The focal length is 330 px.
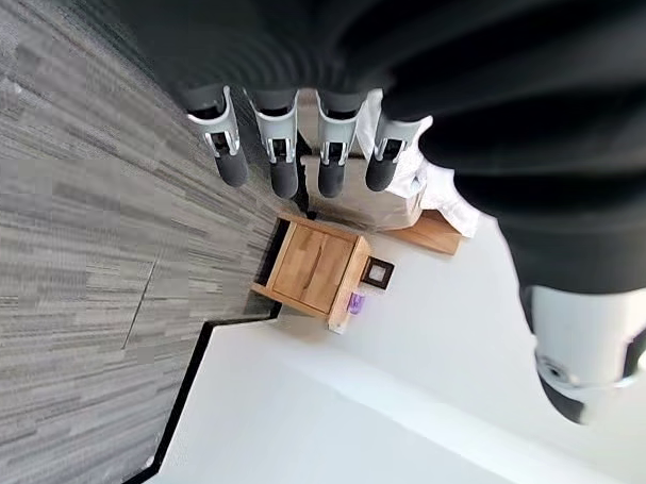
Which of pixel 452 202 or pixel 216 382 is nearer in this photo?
pixel 216 382

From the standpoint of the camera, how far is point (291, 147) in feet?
0.522

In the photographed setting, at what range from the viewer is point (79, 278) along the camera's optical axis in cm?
77.7

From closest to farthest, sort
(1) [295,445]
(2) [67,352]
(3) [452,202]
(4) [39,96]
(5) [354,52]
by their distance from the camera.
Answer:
1. (5) [354,52]
2. (4) [39,96]
3. (2) [67,352]
4. (1) [295,445]
5. (3) [452,202]

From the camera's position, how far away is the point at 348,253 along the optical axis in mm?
1341

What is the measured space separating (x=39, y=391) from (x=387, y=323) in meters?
1.216

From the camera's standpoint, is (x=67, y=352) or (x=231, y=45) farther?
(x=67, y=352)

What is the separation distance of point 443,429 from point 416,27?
1241 mm

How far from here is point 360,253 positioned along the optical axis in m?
1.410

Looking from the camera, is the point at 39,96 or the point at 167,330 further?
the point at 167,330

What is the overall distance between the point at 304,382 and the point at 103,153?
85.1cm

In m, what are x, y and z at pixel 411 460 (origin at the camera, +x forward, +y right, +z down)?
(0.947, 0.262, 0.648)

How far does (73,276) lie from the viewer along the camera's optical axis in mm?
765

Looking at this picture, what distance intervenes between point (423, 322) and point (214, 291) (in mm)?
905

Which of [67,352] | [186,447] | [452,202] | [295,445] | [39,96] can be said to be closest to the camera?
[39,96]

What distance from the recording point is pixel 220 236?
45.79 inches

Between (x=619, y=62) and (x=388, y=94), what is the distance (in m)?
0.039

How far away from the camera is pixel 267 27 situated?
0.067 meters

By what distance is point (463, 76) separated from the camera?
0.063 metres

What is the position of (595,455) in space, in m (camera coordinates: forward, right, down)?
(1.206, 1.051, 0.826)

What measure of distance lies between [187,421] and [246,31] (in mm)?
1408

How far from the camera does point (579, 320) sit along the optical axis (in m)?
0.103

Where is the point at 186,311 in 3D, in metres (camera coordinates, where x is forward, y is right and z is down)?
(1.127, -0.458, 0.235)
